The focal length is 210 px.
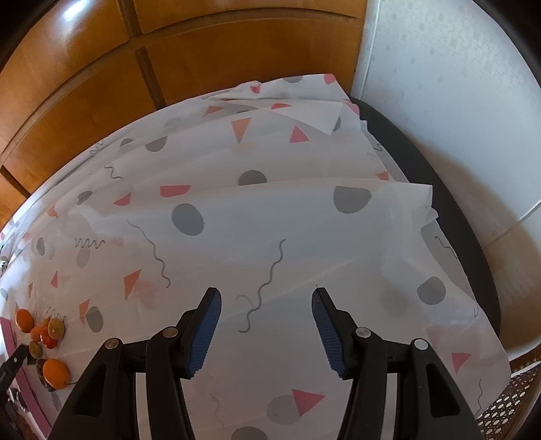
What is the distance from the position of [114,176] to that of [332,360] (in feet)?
0.95

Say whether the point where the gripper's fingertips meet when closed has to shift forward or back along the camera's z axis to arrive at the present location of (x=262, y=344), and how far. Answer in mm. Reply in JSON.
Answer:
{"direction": "forward", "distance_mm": 22}

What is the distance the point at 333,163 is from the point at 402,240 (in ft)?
0.41

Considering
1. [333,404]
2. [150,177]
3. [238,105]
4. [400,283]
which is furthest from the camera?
[238,105]

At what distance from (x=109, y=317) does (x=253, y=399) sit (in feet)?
0.54

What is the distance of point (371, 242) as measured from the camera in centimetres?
15.9

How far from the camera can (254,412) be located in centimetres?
12.6

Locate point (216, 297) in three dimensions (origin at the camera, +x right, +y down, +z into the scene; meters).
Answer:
(-0.027, 0.033, 0.108)

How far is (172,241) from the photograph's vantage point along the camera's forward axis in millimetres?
184

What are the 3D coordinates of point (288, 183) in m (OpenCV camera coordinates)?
(0.018, -0.041, 0.159)

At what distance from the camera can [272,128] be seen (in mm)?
230

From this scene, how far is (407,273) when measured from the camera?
14.3 cm

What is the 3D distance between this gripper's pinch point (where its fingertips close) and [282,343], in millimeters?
56

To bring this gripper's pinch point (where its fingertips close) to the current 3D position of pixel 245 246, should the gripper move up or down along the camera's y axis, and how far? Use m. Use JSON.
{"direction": "up", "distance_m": 0.027}

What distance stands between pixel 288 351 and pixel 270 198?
12.2 cm

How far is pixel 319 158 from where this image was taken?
22.7 cm

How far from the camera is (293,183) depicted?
158mm

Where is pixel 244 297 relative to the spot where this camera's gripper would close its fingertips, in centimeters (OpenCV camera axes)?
(-1.9, 1.4, 3.8)

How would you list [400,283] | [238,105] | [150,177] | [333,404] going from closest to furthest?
[333,404] < [400,283] < [150,177] < [238,105]

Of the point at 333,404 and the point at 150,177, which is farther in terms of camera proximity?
the point at 150,177

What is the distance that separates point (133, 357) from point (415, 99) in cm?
44.9

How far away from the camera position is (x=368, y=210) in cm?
14.8

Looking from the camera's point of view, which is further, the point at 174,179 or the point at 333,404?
the point at 174,179

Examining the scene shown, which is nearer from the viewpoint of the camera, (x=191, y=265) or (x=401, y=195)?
(x=401, y=195)

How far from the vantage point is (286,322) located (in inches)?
6.22

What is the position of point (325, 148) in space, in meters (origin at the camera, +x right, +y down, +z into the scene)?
(0.073, -0.107, 0.231)

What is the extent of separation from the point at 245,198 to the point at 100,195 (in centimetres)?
20.5
